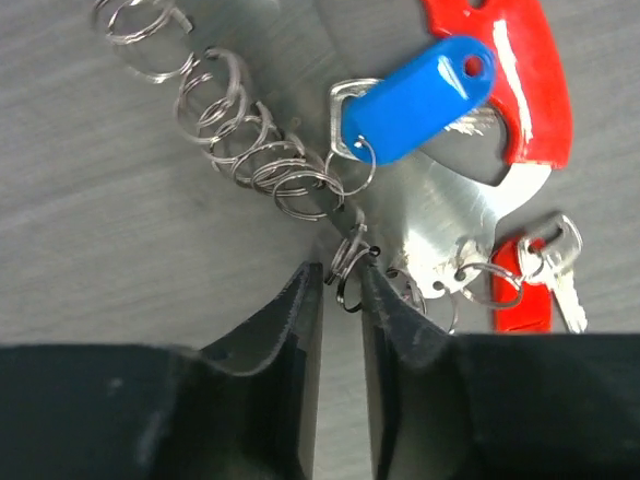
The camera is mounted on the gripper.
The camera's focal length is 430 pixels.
Along where the gripper points, the separation between its tips and the red curved grip @ column 530, row 94 is 1.3 inches.
The horizontal offset in the image from the tool tip to the red curved grip @ column 530, row 94 is 2.3 inches to the right.
Measured left/right from the fingertips, the red-tagged key @ column 532, row 315 sits 2.8 inches to the right.
The remaining forward travel before the fingers are even with the blue tag @ column 448, row 82 is 1.2 inches.
The red-tagged key @ column 532, row 315 appears at a camera distance of 6.3 inches.
